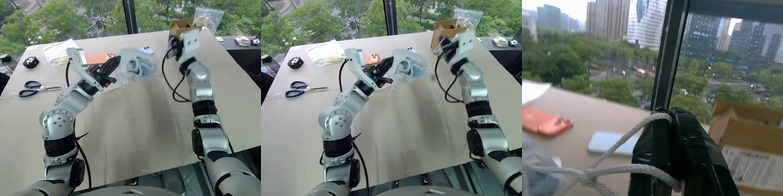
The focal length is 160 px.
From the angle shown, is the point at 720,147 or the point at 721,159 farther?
the point at 720,147

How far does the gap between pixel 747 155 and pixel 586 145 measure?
0.286m

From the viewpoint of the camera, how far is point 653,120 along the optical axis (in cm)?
7.2

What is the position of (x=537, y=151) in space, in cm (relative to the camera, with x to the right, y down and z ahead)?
(-19.6, 9.1, 27.5)

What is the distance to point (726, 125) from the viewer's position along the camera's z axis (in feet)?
0.772

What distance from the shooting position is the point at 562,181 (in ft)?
0.735

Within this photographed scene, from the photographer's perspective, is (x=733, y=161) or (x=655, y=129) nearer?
(x=655, y=129)

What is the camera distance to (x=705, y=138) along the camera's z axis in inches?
2.51

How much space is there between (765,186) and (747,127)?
11.6 centimetres

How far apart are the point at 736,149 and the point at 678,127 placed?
0.735 ft

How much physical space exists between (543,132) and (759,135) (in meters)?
0.397

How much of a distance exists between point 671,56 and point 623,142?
1.709 feet

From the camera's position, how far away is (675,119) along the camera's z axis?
0.072 meters

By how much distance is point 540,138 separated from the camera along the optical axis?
0.319m

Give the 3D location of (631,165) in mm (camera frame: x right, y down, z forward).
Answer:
(-7, 26, 62)

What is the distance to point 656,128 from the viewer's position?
6.8 centimetres

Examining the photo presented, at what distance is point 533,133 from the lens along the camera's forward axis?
330 millimetres

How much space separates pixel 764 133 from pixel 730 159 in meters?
0.063

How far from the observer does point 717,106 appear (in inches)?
11.75

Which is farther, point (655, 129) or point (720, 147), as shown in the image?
point (720, 147)

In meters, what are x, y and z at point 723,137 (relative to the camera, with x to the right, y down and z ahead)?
(0.109, 0.060, 0.240)
